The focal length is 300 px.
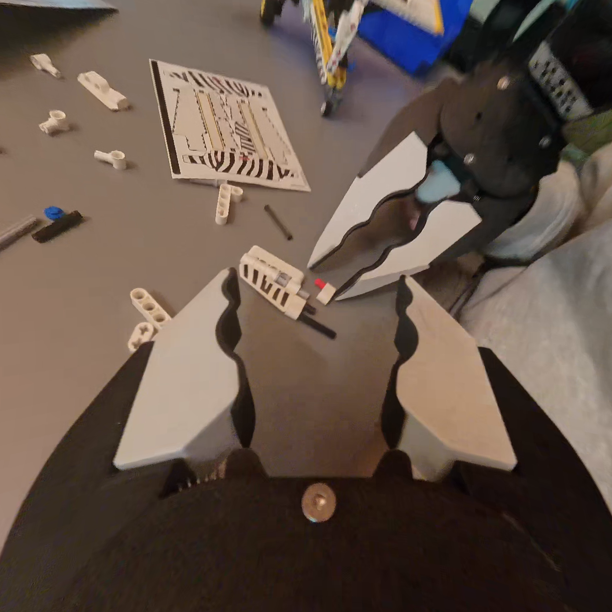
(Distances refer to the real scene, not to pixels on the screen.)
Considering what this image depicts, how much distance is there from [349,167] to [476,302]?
0.176m

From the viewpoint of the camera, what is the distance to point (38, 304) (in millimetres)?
145

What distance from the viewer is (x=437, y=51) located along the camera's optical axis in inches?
16.71

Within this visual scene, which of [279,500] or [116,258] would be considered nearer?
[279,500]

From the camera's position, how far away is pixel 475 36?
1546 mm

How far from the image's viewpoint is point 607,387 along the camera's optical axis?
17.4 centimetres

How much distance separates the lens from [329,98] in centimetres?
29.4

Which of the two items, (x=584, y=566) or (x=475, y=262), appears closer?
(x=584, y=566)

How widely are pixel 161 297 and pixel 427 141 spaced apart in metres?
0.176

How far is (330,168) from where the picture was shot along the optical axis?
0.274m

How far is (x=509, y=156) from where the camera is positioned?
0.161 metres

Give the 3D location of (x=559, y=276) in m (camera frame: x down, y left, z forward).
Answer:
(-0.024, -0.214, 0.234)

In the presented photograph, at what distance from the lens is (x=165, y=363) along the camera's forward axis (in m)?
0.085

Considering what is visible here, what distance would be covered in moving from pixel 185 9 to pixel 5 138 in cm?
26.3

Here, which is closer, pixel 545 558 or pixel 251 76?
pixel 545 558

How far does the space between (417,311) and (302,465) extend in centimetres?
10.0

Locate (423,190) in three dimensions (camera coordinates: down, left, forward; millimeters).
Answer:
(-82, -85, 205)
